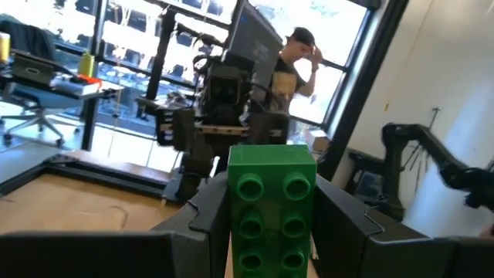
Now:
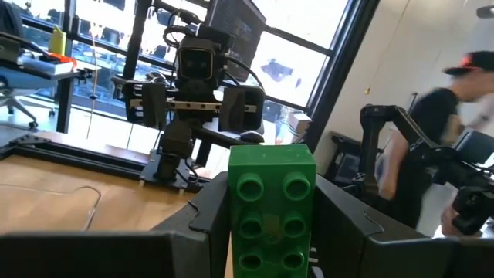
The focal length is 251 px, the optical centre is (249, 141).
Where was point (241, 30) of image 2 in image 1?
[260, 51]
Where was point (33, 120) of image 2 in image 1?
[60, 138]
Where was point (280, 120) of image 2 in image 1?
[295, 136]
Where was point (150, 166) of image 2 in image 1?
[172, 185]
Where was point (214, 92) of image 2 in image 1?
[240, 117]
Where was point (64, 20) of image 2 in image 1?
[92, 44]
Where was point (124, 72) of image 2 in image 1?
[147, 92]
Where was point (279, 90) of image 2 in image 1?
[293, 107]
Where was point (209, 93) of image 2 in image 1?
[235, 117]
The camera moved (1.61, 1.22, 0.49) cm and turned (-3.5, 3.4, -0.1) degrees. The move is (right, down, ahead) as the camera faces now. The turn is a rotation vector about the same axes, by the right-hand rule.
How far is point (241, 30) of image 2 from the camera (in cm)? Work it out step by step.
Same point in image 1: (260, 51)
Lens distortion: small
Without the rotation = (260, 51) rotated by (3.5, -3.4, 0.1) degrees = (245, 33)
Shift in x = 245 - 241 = 4 px, too small to triangulate
Depth by eye ≈ 110.8 cm
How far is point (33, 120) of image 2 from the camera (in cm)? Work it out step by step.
Same point in image 1: (60, 138)
Lens distortion: small
Without the rotation = (60, 138) rotated by (3.5, -3.4, 0.1) degrees = (35, 122)
Shift in x = 35 - 33 = 2 px, too small to triangulate
Depth by eye ≈ 251.2 cm
